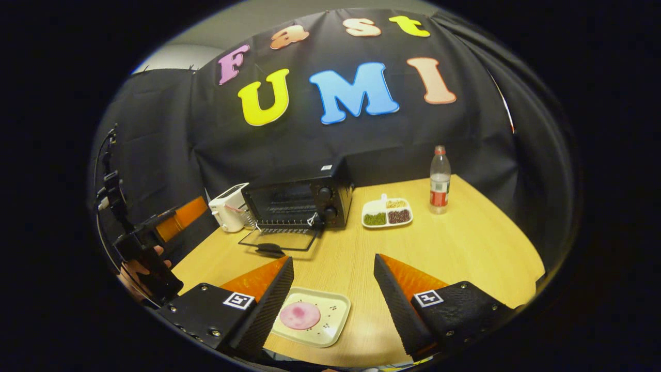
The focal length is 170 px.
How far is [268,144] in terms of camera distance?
0.706 m

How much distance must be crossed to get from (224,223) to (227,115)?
639mm

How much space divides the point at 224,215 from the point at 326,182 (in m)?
0.437

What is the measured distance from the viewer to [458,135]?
1.714 feet

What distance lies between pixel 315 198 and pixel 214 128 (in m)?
0.827

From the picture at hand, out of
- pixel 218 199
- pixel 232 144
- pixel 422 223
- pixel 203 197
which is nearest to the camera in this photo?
pixel 422 223

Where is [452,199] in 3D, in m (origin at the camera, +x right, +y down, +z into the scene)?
(0.419, 0.037, 0.460)

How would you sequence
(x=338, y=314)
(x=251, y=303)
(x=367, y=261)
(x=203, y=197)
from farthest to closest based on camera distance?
(x=203, y=197) > (x=367, y=261) > (x=338, y=314) > (x=251, y=303)

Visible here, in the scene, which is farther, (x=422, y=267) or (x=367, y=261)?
(x=367, y=261)

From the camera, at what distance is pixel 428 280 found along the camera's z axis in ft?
0.268

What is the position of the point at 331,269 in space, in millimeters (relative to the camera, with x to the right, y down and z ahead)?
(0, 198, 327)

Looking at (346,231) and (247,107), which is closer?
(346,231)

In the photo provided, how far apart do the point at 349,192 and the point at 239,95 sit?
31.26 inches

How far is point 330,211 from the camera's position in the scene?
44.3 cm

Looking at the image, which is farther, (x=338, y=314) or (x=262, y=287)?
(x=338, y=314)

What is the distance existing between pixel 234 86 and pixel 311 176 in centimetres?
79.5

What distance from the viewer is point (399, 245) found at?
0.349 metres

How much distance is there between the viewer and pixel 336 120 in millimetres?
608

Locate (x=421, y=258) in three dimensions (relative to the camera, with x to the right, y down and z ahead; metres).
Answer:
(0.192, 0.165, 0.286)

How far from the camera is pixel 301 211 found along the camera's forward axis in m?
0.533

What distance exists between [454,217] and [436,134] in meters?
0.398

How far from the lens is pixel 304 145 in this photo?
67.7 centimetres

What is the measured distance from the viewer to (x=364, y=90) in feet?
1.761
